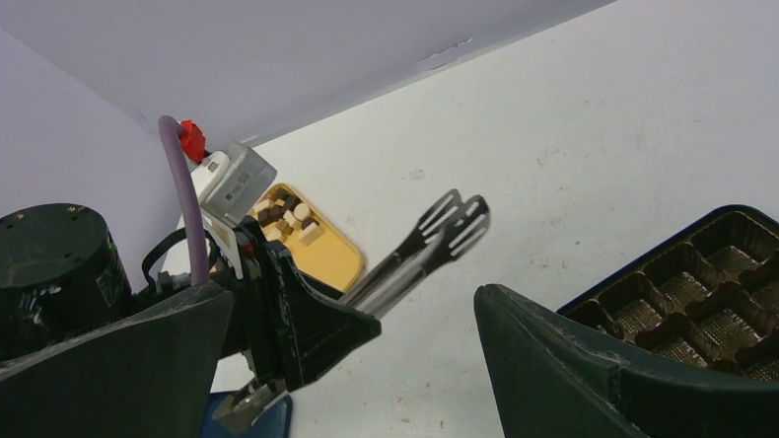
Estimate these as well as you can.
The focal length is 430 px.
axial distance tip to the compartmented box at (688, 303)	0.09 m
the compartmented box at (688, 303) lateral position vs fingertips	right by 0.27 m
